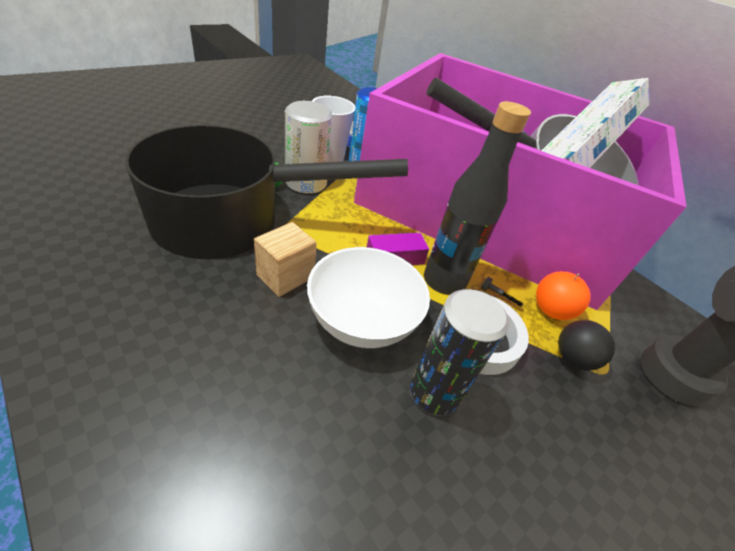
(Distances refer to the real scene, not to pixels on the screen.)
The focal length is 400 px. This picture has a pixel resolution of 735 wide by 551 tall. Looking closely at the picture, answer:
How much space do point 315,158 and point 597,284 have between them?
421mm

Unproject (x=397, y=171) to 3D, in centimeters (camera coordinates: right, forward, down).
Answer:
(3.7, 49.0, -12.9)

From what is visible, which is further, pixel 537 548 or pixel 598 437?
pixel 598 437

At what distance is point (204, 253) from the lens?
0.488 metres

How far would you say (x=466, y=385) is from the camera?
1.146ft

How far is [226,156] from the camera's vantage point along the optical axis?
0.572 m

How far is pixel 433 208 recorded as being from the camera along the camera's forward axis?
1.842 ft

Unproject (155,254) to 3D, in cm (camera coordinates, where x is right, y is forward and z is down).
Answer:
(-26.1, 48.8, -2.5)

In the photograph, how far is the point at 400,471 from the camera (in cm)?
35.0

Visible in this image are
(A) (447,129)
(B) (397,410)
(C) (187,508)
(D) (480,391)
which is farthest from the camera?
(A) (447,129)

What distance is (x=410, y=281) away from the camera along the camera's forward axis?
464 millimetres

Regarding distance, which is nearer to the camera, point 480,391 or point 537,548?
point 537,548

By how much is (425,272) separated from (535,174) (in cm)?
17.6

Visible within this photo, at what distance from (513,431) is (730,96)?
2.294 feet

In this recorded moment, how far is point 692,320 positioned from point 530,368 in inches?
11.27

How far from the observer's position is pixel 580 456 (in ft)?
1.259

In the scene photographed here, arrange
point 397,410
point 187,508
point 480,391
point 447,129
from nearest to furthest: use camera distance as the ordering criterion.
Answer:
1. point 187,508
2. point 397,410
3. point 480,391
4. point 447,129

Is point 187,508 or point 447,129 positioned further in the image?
point 447,129

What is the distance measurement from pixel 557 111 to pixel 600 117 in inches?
6.06

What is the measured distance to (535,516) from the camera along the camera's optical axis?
13.38 inches

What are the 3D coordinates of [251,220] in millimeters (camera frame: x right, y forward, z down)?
(-143, 487, -67)

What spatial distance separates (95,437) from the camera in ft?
1.092

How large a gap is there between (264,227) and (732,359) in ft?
1.782
